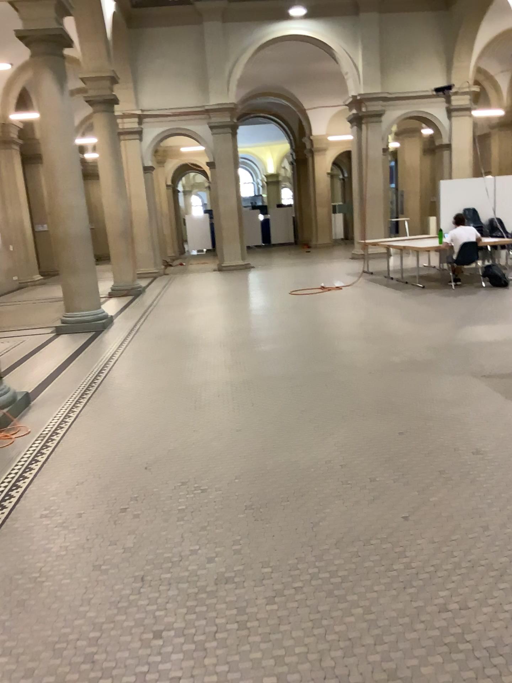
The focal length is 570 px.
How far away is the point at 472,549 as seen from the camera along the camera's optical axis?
7.97ft

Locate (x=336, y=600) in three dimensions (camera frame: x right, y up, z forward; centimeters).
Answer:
(31, -103, 219)

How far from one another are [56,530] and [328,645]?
5.04 ft

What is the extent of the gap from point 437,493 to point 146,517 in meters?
1.49

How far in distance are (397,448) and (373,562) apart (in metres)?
1.20

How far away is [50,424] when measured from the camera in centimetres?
439

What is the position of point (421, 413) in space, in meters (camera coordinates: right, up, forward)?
(1.19, -0.57, 4.04)

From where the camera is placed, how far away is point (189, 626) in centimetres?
211

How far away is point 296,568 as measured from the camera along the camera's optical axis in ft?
7.88

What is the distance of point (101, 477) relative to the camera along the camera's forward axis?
3.41 m

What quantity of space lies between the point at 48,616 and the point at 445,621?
4.94ft

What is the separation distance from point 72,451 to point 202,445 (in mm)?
898

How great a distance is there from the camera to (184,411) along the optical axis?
176 inches

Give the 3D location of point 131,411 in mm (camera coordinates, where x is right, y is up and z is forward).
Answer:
(-997, -617, 4555)

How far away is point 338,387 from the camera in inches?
187

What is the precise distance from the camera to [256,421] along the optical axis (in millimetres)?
4121

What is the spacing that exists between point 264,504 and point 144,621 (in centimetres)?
95

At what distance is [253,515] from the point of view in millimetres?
2854
